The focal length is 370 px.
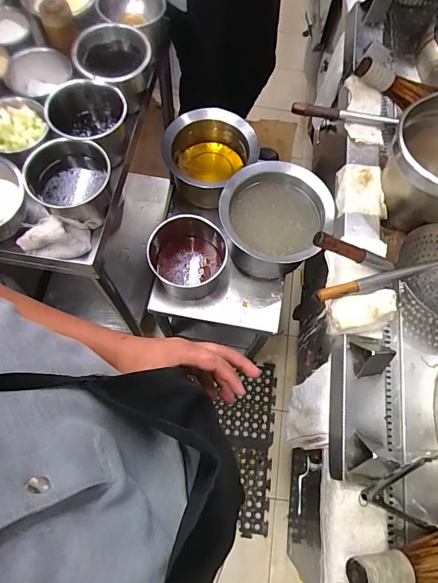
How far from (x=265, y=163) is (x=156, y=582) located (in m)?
0.909

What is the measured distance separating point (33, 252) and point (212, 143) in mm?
660

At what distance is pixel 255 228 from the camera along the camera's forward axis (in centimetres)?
98.9

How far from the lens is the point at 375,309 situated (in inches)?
26.70

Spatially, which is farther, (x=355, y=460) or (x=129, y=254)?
(x=129, y=254)

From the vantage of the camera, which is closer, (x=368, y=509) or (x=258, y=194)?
(x=368, y=509)

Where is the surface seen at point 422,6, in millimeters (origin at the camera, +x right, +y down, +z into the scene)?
(586, -822, 1067)

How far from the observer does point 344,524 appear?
598 mm

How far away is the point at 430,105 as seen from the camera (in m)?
0.762

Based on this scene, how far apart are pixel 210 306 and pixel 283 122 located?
1.362 metres

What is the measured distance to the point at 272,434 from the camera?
54.89 inches

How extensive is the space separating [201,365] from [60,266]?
44.9 cm

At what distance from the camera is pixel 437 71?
3.352ft

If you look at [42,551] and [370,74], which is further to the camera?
[370,74]

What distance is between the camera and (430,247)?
0.832 meters

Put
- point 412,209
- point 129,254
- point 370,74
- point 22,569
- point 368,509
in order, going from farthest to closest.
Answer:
point 129,254
point 370,74
point 412,209
point 368,509
point 22,569

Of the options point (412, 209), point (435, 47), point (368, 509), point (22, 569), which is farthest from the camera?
point (435, 47)

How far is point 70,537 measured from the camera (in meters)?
0.214

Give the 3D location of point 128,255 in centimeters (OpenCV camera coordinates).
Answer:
(-34.5, -13.6, 141.7)

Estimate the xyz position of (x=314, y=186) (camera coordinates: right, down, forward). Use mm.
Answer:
(248, -275, 964)

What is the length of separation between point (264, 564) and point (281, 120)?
1985 millimetres

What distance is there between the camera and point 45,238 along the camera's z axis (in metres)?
0.681

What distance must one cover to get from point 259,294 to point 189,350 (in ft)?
2.130
